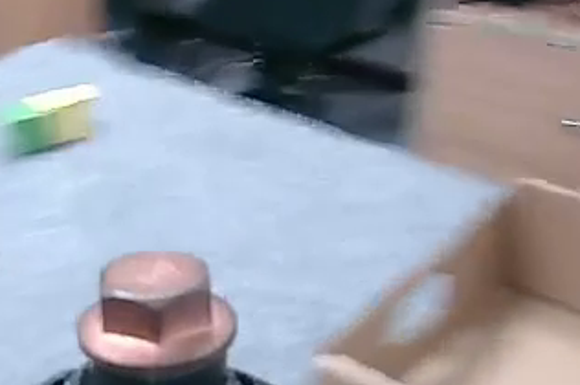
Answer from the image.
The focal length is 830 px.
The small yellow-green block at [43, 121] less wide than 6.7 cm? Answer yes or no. Yes.
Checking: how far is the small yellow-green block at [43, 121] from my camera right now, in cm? Approximately 60.7 cm.
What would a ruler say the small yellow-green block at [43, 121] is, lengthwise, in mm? Approximately 65 mm.
